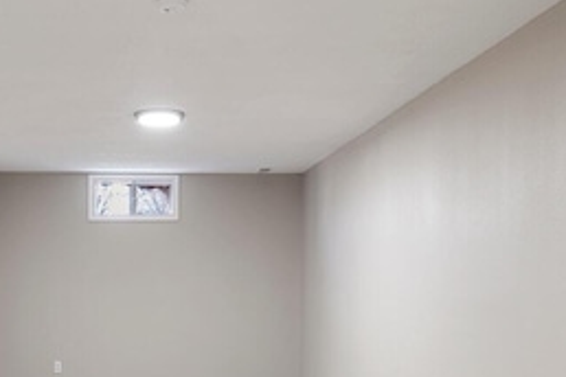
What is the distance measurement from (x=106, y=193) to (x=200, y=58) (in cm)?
377

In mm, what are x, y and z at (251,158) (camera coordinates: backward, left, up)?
(-6217, 320, 255)

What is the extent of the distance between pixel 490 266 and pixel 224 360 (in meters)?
3.98

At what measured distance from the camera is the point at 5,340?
6.36 m

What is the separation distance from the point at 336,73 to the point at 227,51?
0.73 meters

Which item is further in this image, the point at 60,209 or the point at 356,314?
the point at 60,209

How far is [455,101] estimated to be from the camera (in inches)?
156

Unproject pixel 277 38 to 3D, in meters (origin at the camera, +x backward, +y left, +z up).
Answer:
(-3.20, 0.05, 0.67)

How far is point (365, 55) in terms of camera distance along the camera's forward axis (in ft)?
11.7

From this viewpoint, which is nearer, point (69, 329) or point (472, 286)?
point (472, 286)

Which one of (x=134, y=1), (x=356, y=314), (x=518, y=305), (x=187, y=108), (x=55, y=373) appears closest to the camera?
(x=134, y=1)

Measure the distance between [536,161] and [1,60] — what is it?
2.47 m

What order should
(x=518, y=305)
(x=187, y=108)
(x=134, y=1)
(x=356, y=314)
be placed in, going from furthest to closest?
1. (x=356, y=314)
2. (x=187, y=108)
3. (x=518, y=305)
4. (x=134, y=1)

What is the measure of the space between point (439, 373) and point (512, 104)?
1.49 metres

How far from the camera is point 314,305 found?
6.60 m

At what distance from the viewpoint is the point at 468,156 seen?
378 centimetres

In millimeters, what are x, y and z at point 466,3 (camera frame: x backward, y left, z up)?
(-2997, -676, 710)

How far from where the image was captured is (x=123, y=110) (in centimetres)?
425

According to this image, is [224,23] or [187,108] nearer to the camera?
[224,23]

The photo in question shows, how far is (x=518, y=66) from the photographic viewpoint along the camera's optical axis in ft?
11.0

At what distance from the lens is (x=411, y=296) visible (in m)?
4.37

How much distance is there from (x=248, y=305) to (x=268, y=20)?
444 cm

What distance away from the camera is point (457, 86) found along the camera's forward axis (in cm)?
394
